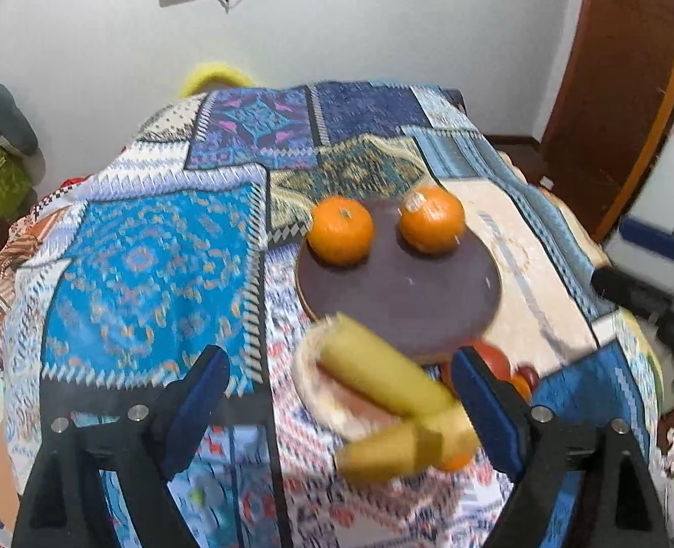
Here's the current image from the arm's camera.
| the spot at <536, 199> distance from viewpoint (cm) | 38.5 |
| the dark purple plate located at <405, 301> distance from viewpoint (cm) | 27.3 |
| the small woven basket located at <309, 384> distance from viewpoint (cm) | 20.5 |
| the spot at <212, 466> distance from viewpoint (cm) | 17.2 |
